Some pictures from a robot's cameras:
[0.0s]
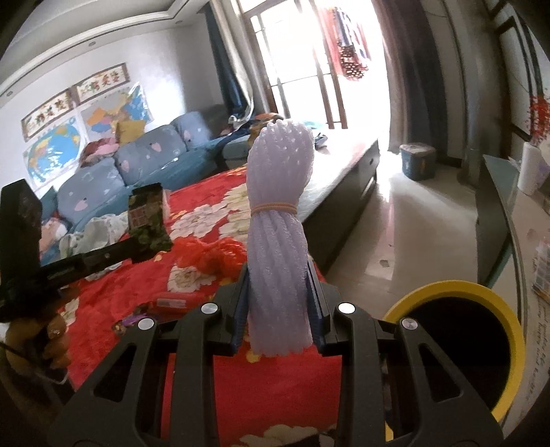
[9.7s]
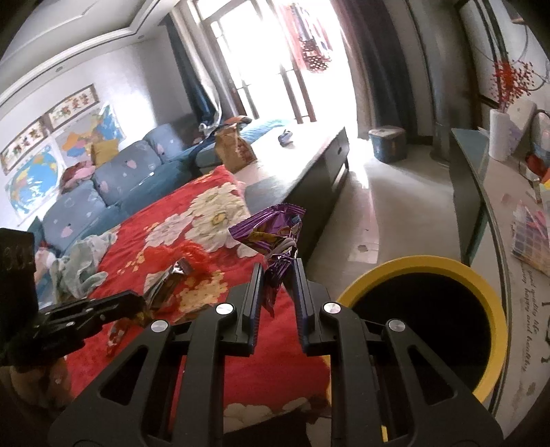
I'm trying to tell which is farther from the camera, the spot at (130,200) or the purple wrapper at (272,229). The spot at (130,200).
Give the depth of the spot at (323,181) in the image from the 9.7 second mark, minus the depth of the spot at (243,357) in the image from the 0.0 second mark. 90.5 cm.
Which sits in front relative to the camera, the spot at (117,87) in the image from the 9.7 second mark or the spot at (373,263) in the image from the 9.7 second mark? The spot at (373,263) in the image from the 9.7 second mark.
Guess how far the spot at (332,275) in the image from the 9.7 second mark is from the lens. 93.6 cm.
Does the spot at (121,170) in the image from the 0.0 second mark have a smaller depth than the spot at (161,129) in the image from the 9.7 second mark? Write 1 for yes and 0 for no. 1
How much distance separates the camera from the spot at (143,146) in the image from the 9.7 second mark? 241.7 cm.
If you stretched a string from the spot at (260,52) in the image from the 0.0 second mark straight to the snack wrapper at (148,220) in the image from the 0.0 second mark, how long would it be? 300.4 cm.
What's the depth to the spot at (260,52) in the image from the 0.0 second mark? 219.4 cm.
